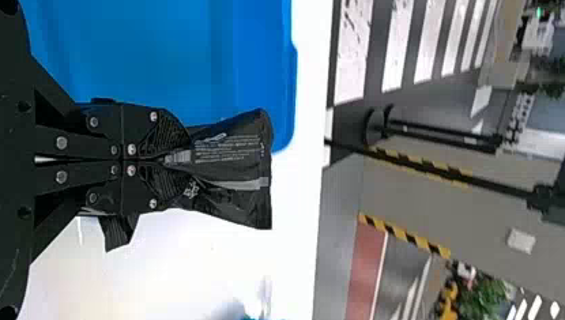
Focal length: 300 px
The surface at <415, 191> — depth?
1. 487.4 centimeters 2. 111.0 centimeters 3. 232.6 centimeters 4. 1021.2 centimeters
3.
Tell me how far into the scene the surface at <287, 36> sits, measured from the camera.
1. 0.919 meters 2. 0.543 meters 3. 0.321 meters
3.
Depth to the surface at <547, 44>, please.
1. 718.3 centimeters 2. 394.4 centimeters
1.
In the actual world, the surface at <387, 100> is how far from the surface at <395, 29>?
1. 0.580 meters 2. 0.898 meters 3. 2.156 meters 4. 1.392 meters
1.
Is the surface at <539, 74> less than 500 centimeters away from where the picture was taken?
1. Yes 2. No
2.
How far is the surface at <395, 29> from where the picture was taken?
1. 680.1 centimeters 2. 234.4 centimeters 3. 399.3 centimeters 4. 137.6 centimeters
2.
